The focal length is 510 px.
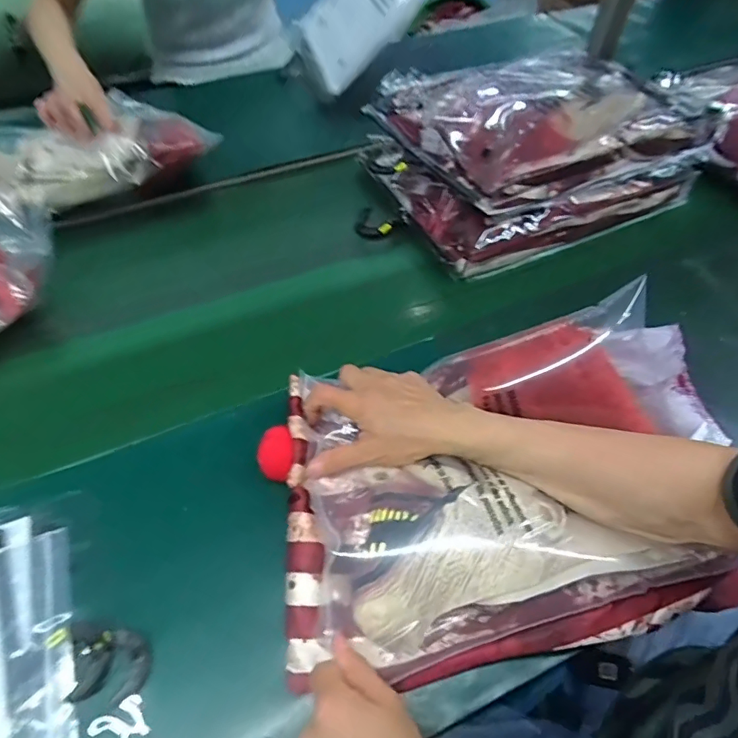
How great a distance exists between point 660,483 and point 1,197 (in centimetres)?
84.5

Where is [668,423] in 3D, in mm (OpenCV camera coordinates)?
(283, 52, 481)

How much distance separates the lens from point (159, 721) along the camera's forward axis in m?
0.397

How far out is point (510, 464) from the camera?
17.42 inches

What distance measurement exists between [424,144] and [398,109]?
0.365 feet

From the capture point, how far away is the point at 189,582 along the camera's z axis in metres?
0.478

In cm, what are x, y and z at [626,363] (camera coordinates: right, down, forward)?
(26.0, -0.6, 51.2)

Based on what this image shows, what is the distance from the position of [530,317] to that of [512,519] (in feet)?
0.926

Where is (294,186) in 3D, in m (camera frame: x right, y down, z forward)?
(-0.120, -0.293, 0.814)

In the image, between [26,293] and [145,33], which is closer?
[26,293]

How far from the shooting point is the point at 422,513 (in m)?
0.436

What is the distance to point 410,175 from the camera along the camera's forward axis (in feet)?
2.454

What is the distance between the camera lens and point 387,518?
17.40 inches

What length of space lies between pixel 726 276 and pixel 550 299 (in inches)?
10.44

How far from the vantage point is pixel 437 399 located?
0.482 meters

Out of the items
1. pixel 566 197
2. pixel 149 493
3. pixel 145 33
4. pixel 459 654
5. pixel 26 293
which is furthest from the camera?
pixel 145 33

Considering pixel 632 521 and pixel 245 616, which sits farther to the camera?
pixel 245 616

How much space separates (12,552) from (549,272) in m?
0.661

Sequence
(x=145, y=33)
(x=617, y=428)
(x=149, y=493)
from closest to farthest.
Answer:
(x=617, y=428) → (x=149, y=493) → (x=145, y=33)

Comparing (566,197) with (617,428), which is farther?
(566,197)

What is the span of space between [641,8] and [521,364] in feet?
3.892

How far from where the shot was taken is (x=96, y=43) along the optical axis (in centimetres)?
105.6

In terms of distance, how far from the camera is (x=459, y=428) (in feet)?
1.455
